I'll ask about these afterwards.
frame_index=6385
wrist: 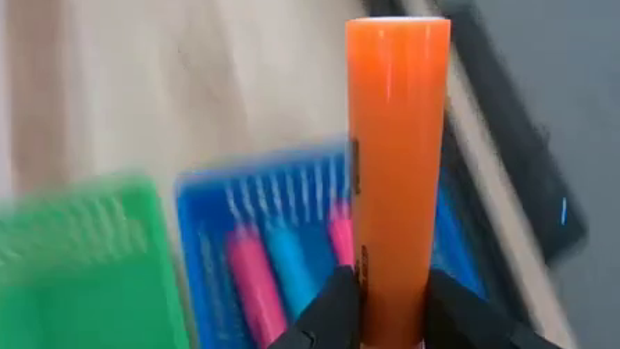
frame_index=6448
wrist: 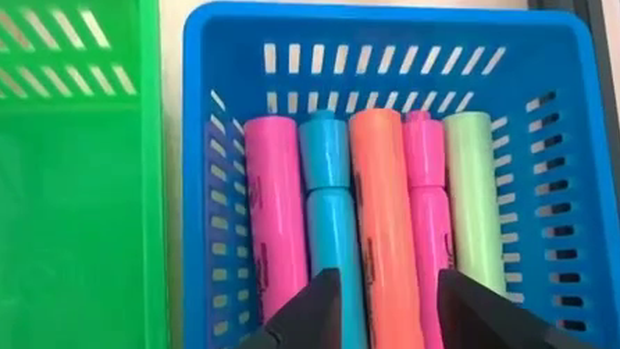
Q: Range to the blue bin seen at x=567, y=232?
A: roughly 5.1 in
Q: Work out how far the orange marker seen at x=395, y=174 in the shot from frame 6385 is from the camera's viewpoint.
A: roughly 3.2 in
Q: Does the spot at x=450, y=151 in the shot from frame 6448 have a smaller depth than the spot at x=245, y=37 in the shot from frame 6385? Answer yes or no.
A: yes
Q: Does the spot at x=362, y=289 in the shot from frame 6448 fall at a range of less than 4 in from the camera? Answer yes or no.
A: no
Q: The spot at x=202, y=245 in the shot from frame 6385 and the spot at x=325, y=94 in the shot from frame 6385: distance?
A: roughly 5.2 in
